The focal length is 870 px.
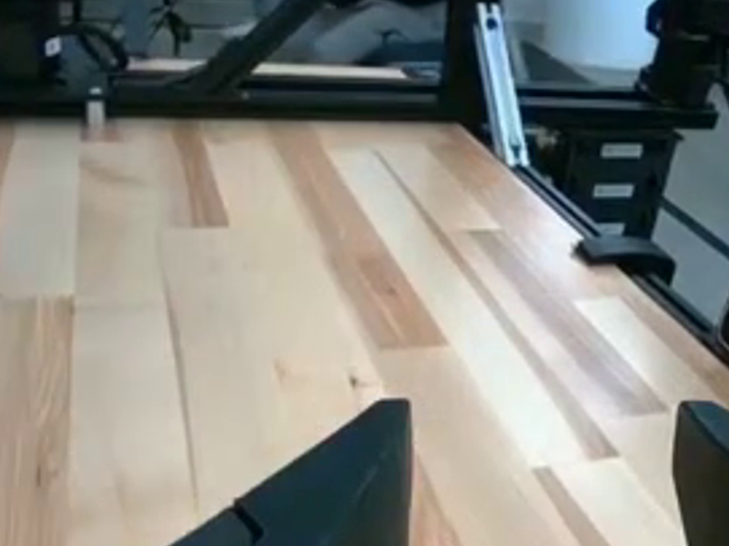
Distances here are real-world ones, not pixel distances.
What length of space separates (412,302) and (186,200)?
0.185 m

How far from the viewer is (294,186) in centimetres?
62.0

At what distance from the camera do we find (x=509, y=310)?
1.572 ft

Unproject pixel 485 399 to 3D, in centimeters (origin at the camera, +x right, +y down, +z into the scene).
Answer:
(5.7, 5.9, 39.8)

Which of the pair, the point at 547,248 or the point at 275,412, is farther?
the point at 547,248

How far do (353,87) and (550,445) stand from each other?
19.84 inches

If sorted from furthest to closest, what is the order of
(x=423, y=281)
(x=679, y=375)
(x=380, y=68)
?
(x=380, y=68)
(x=423, y=281)
(x=679, y=375)

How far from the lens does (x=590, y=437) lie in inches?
14.84

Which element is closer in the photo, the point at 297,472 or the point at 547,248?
the point at 297,472

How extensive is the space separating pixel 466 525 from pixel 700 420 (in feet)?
0.790

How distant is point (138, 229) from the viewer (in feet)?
1.753

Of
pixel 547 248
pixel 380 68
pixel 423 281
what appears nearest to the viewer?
pixel 423 281

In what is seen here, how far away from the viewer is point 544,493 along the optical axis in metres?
0.340

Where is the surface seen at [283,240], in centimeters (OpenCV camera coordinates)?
(-4.7, -1.9, 54.0)

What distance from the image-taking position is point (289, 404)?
1.259ft

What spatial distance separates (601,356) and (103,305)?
0.253 metres

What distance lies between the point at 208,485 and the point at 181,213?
0.261 meters

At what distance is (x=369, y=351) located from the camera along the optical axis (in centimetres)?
43.1

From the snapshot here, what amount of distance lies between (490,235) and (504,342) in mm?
140

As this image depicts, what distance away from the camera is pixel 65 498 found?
32.4 centimetres

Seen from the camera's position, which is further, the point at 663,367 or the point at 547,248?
the point at 547,248

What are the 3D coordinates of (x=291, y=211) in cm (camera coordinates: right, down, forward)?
(-4.5, -4.0, 58.0)

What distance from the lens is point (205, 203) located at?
22.90 inches
